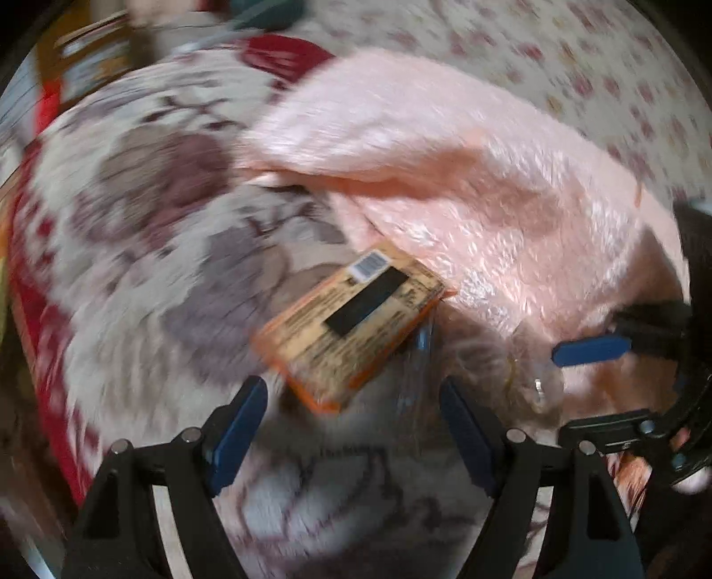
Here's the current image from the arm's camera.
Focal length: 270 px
Find the depth of the orange snack box at (352,325). (in centimeters)
Answer:
14.3 cm
I want the one farther from the camera, the spot at pixel (323,339) or the spot at pixel (241,122).
Answer:
the spot at pixel (241,122)
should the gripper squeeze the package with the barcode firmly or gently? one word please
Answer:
gently
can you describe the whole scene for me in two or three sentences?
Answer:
a black gripper with blue pads is reaching toward a small orange and tan package with a barcode on it. the package is lying on a fuzzy floral blanket in white, purple and red, next to a shiny pale pink cloth. there's more flower-patterned fabric in the background, and the edges of the view are blurry.
Find the distance between the spot at pixel (316,299) and the camera. (in centimeters)
Answer:
15.1 cm
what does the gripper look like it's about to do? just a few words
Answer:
pick up the small package
I want to know how far the spot at pixel (500,147) is from the camera. (in centimeters)
Answer:
11.6 cm
